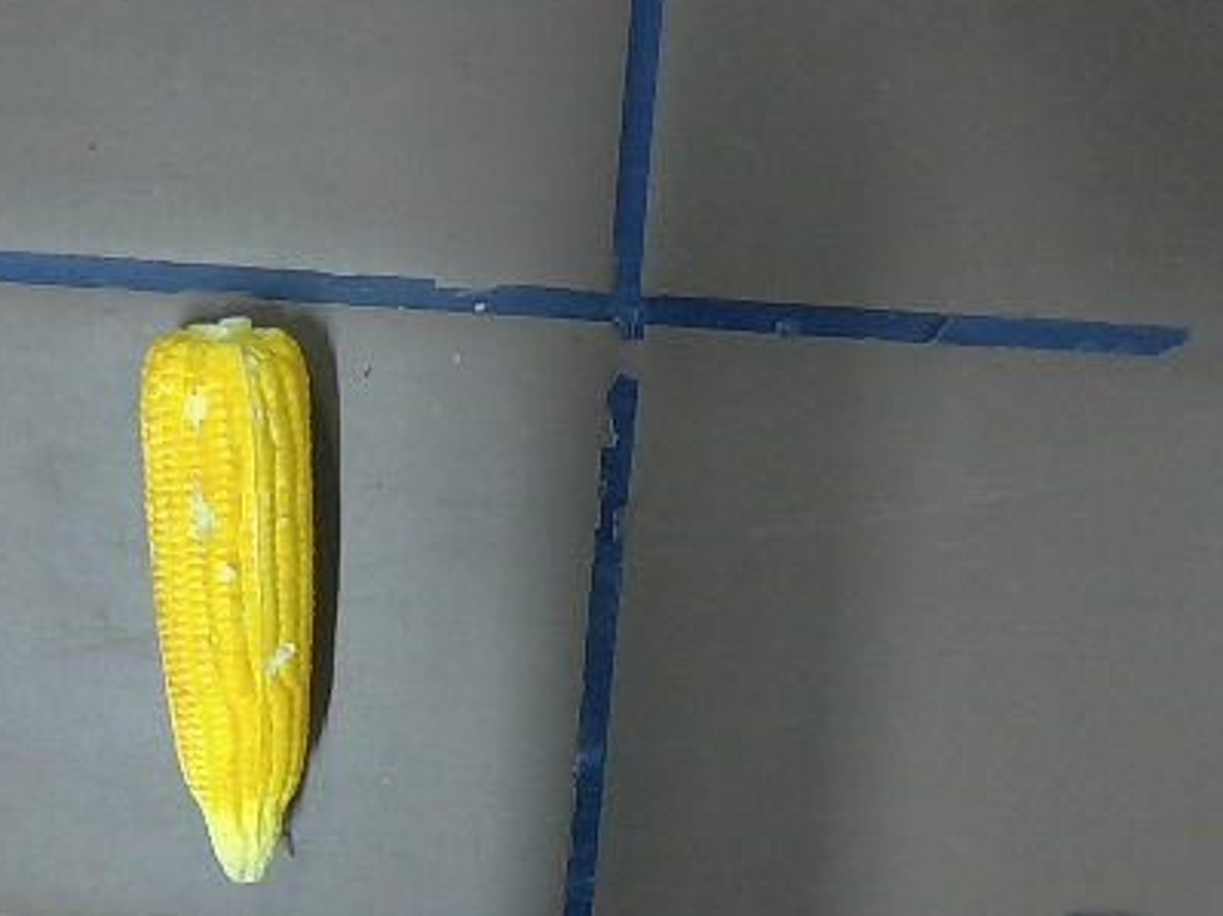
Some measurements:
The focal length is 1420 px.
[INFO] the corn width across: 1.9 in
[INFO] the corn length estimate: 7.1 in
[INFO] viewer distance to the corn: 16.5 in
